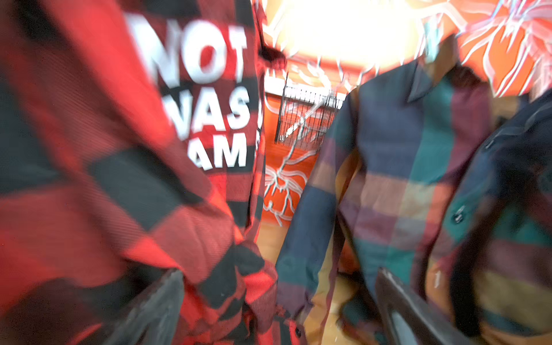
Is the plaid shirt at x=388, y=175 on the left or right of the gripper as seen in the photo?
right
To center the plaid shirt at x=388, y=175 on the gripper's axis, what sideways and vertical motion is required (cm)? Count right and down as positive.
[15.3, 4.5]
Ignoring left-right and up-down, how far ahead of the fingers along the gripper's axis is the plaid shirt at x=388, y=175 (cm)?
17.5
